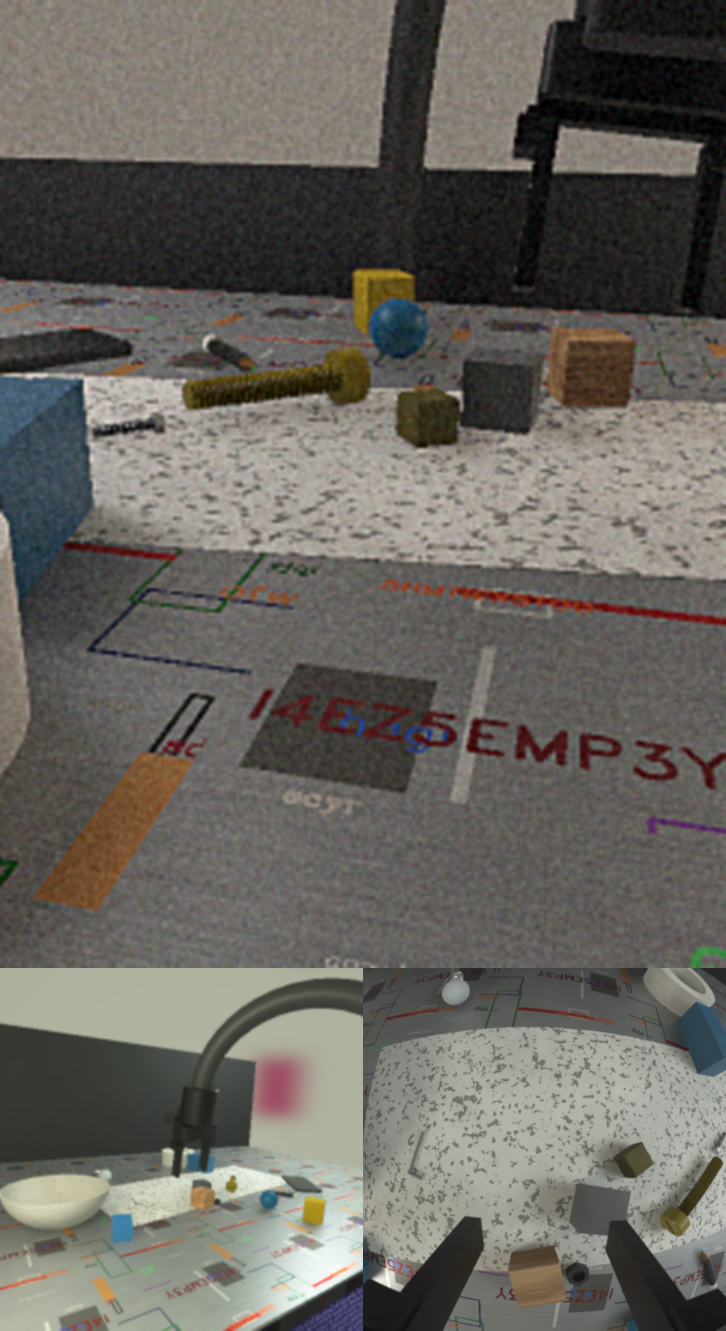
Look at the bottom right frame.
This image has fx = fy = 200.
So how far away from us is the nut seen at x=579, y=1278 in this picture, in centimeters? 16.1 centimeters
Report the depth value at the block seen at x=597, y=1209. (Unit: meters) 0.139 meters
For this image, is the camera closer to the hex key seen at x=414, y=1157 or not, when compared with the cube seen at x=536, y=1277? No
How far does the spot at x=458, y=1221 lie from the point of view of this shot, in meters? 0.163 meters
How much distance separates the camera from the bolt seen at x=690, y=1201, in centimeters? 16.2 centimeters
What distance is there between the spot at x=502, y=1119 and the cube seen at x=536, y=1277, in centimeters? 13.2 centimeters
